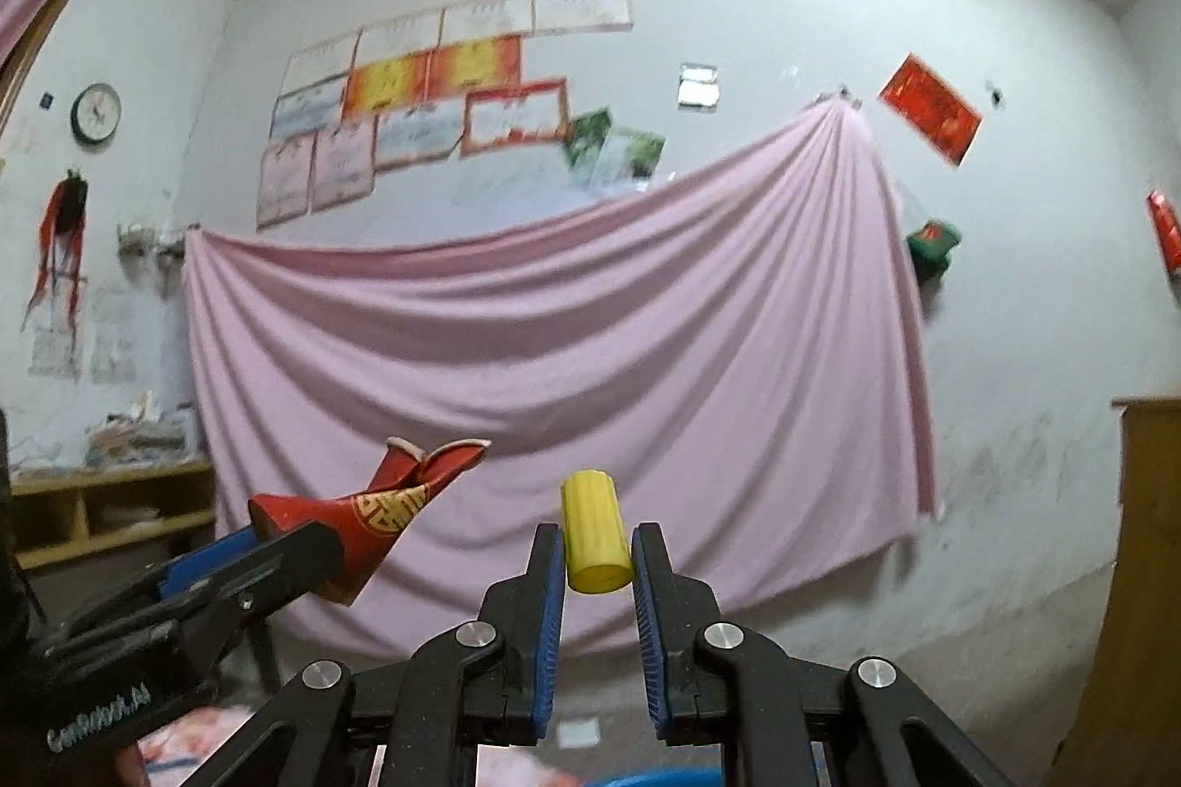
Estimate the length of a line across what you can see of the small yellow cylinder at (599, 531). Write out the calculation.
True span ≈ 1.4 cm
Edge pixels: (564, 535), (623, 529)
Span in the image = √((623 - 564)² + (535 - 529)²) = 59 px
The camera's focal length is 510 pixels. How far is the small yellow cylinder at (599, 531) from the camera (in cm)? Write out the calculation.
Depth = focal length × true span / span in the image = 510 × 1.4 / 59 = 12.1 cm
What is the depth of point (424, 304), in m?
1.071
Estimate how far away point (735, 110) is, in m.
1.115
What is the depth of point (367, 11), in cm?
117.1
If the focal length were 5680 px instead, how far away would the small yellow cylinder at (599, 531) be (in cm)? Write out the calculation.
Depth = focal length × true span / span in the image = 5680 × 1.4 / 59 = 134.8 cm
